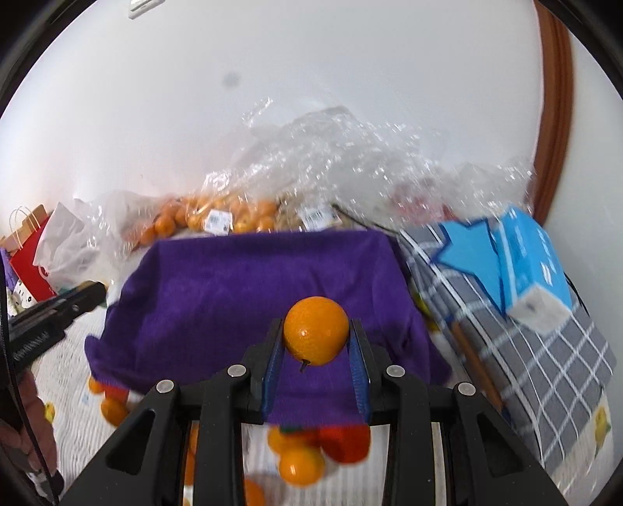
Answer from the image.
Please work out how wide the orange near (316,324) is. Measured across, the orange near (316,324) comes to 3.2 cm.
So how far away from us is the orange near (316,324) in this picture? In this image, the depth of the orange near (316,324) is roughly 10.4 cm.
